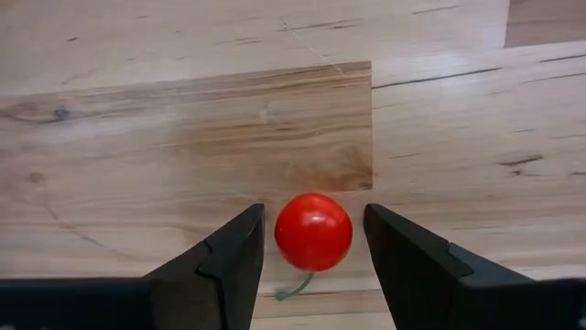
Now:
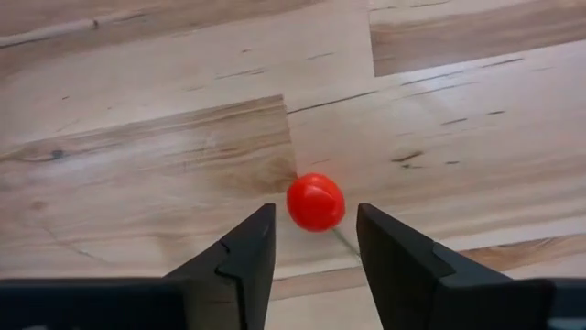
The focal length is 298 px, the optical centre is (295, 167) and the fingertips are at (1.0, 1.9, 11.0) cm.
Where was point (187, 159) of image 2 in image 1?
[229, 137]
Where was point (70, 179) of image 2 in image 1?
[77, 148]
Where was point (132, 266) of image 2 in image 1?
[149, 260]
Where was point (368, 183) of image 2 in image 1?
[460, 189]
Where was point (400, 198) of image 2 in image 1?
[499, 211]
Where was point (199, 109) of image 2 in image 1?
[253, 71]
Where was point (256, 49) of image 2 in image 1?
out of view
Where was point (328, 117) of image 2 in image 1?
[427, 99]
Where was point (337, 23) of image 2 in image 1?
out of view
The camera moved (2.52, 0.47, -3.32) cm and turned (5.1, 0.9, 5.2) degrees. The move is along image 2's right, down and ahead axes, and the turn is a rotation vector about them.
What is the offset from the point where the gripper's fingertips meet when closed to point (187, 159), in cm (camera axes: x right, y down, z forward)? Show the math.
Same point in image 1: (229, 137)
Lens distortion: small
With the camera's turn undone = (229, 137) rotated by (-5.1, -0.9, -5.2) degrees = (223, 170)
Disparity in x = 223 - 187 = 36 px
Pixels from centre = 223 - 295 = -72 px
Depth = (focal length * move right - pixels from centre * move ahead) / disparity = (298 * 2.52 - (-72) * (-3.32)) / 36 = (750.96 - 239.04) / 36 = 511.92 / 36 = 14.2 cm
Right of the camera = (x - centre x) * depth / focal length = (187 - 295) * 14.2 / 298 = -5.1 cm
Down from the camera = (y - centre y) * depth / focal length = (159 - 167) * 14.2 / 298 = -0.4 cm
Offset = (right, down, depth) - fingertips = (-5.1, -0.4, 14.2) - (1.0, 1.9, 11.0) = (-6.1, -2.3, 3.2) cm
Between the fingers? no
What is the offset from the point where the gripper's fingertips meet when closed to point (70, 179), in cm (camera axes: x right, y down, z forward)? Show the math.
Same point in image 1: (77, 148)
Lens distortion: small
With the camera's turn undone = (77, 148) rotated by (-5.1, -0.9, -5.2) degrees = (70, 195)
Disparity in y = 195 - 179 = 16 px
Pixels from centre = 195 - 167 = 28 px
Depth = (focal length * move down - pixels from centre * move ahead) / disparity = (298 * 0.47 - 28 * (-3.32)) / 16 = (140.06 - (-92.96)) / 16 = 233.02 / 16 = 14.6 cm
Right of the camera ≈ -11.2 cm
Down from the camera ≈ 0.6 cm
Offset = (right, down, depth) - fingertips = (-11.2, 0.6, 14.6) - (1.0, 1.9, 11.0) = (-12.2, -1.3, 3.6) cm
Between the fingers? no
